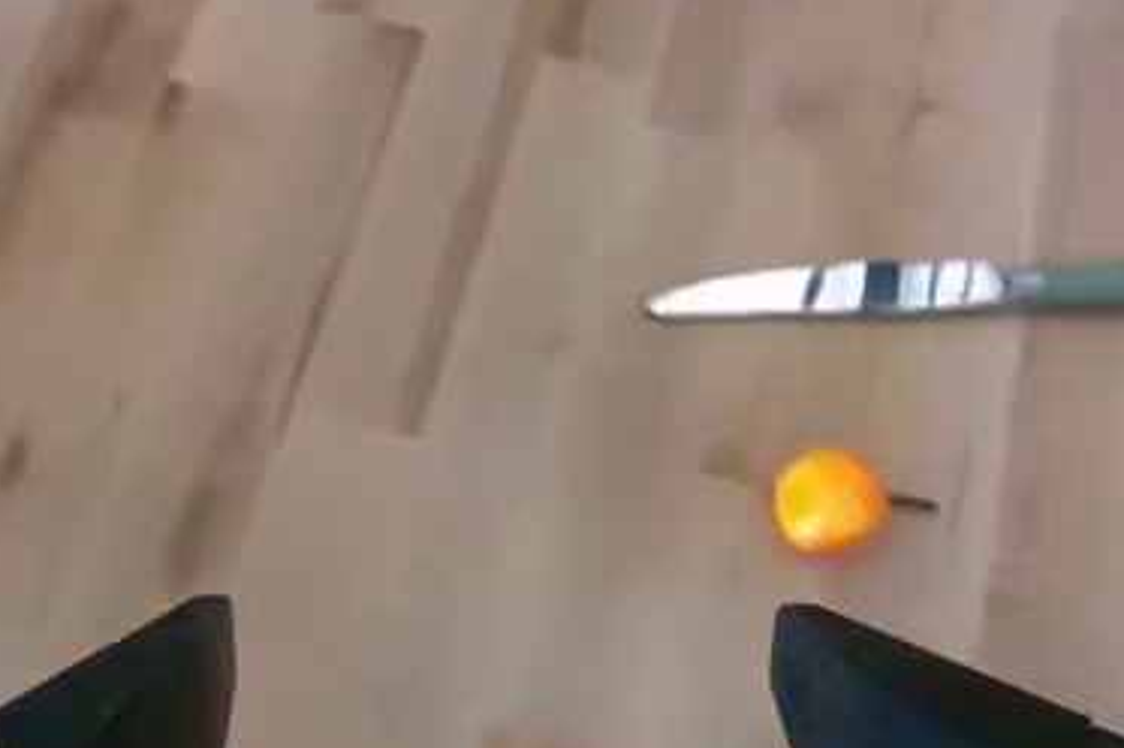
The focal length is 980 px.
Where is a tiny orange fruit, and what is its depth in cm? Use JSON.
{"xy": [827, 502], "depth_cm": 27.7}
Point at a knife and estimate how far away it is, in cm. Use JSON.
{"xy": [998, 288], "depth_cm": 31.4}
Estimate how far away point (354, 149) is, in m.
0.349
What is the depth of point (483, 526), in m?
0.305
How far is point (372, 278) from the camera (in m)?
0.333
